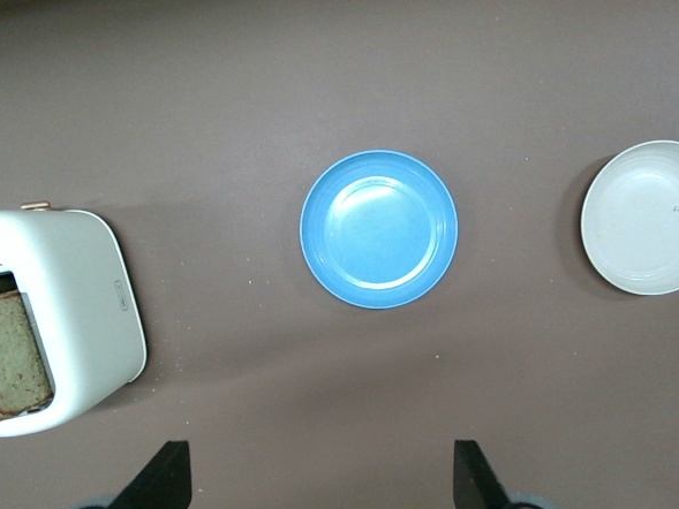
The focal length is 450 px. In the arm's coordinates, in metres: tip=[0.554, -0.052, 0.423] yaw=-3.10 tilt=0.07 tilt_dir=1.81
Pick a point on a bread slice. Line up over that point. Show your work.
Bread slice: pixel (14, 379)
Where the gripper would land: (339, 280)
Offset right in the picture ≈ -0.302 m
Offset up in the picture ≈ -0.061 m
Picture right, in the arm's axes = (cos(yaw), sin(yaw)) = (cos(-3.10), sin(-3.10)) = (-0.999, -0.042)
Picture up, in the arm's axes = (-sin(yaw), cos(yaw)) = (0.042, -0.999)
Move = offset right · picture right + offset up · picture up = -0.302 · (-0.999, -0.042) + (-0.061) · (0.042, -0.999) = (0.299, 0.074) m
Goal = tip + move = (0.554, -0.052) + (0.299, 0.074) = (0.853, 0.022) m
Distance to move = √(0.299² + 0.074²) = 0.308 m
Lined up to begin with (within 0.02 m)? 0.308 ≥ 0.02, so no
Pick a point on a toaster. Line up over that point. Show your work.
Toaster: pixel (54, 256)
Where the gripper would land: (339, 280)
Offset right in the picture ≈ -0.280 m
Offset up in the picture ≈ 0.050 m
Picture right, in the arm's axes = (cos(yaw), sin(yaw)) = (cos(-3.10), sin(-3.10)) = (-0.999, -0.042)
Picture up, in the arm's axes = (-sin(yaw), cos(yaw)) = (0.042, -0.999)
Move = offset right · picture right + offset up · picture up = -0.280 · (-0.999, -0.042) + 0.050 · (0.042, -0.999) = (0.282, -0.038) m
Goal = tip + move = (0.554, -0.052) + (0.282, -0.038) = (0.836, -0.090) m
Distance to move = √(0.282² + (-0.038)²) = 0.285 m
Lined up to begin with (within 0.02 m)? 0.285 ≥ 0.02, so no
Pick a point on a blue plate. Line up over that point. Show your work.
Blue plate: pixel (379, 221)
Where the gripper would land: (339, 280)
Offset right in the picture ≈ 0.052 m
Offset up in the picture ≈ 0.074 m
Picture right, in the arm's axes = (cos(yaw), sin(yaw)) = (cos(-3.10), sin(-3.10)) = (-0.999, -0.042)
Picture up, in the arm's axes = (-sin(yaw), cos(yaw)) = (0.042, -0.999)
Move = offset right · picture right + offset up · picture up = 0.052 · (-0.999, -0.042) + 0.074 · (0.042, -0.999) = (-0.049, -0.076) m
Goal = tip + move = (0.554, -0.052) + (-0.049, -0.076) = (0.505, -0.128) m
Distance to move = √((-0.049)² + (-0.076)²) = 0.090 m
Lined up to begin with (within 0.02 m)? 0.090 ≥ 0.02, so no
